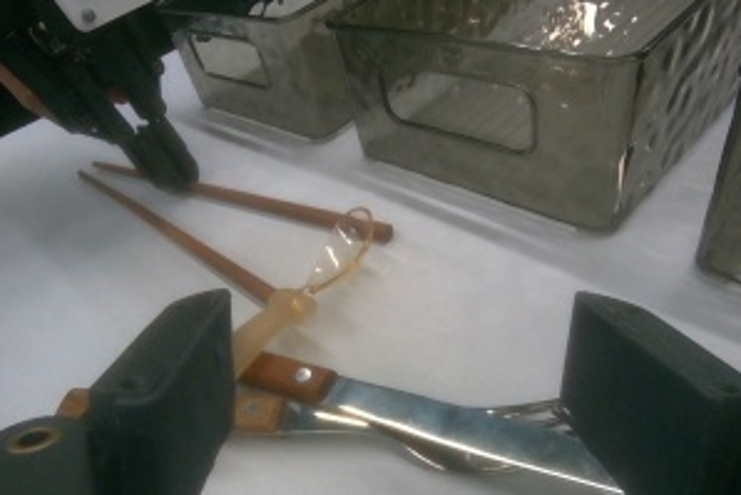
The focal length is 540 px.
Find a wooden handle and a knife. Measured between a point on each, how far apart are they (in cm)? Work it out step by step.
Wooden handle: at (302, 381), depth ≈ 19.2 cm
Knife: at (520, 444), depth ≈ 16.2 cm
Offset across the image ≈ 7.0 cm
Depth offset = 19.2 - 16.2 = 3.0 cm
Straight-line distance = sqrt(offset across the image^2 + depth offset^2) = sqrt(7.0^2 + 3.0^2) = 7.6 cm
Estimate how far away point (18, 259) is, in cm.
32.4
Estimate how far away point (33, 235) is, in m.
0.340
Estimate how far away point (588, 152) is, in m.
0.204
